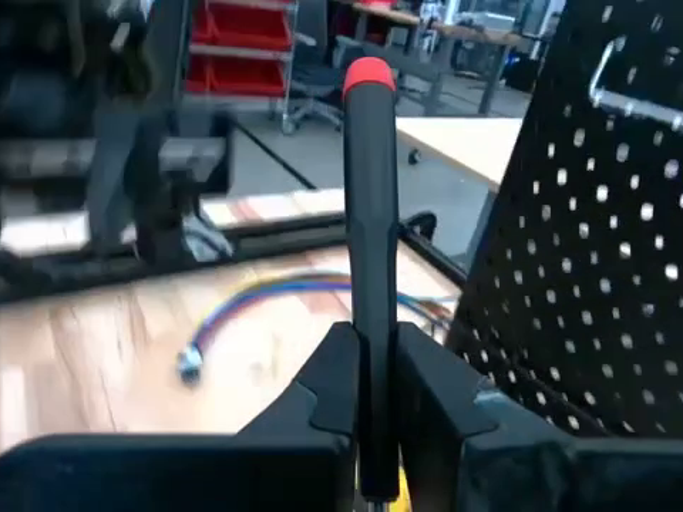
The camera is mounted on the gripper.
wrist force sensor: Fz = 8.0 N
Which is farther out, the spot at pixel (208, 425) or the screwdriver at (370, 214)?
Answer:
spot at pixel (208, 425)
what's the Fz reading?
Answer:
8.0 N
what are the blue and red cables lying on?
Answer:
They're lying on the light wooden work surface.
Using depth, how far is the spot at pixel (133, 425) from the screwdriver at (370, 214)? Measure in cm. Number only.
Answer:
37
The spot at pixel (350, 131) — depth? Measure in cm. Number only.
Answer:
11
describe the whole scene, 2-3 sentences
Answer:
Dark gripper fingers hold an upright black tool with a red end over a light wood tabletop, with a bundle of colored cables behind it. A black perforated panel stands on the right, and blurry dark equipment is on the left. Further back there are red bins on a rack, an office chair and desks on a grey floor.
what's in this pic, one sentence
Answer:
A robot gripper holds a black tool with a red end cap, probably a screwdriver, above a wooden work surface in a workshop or lab.
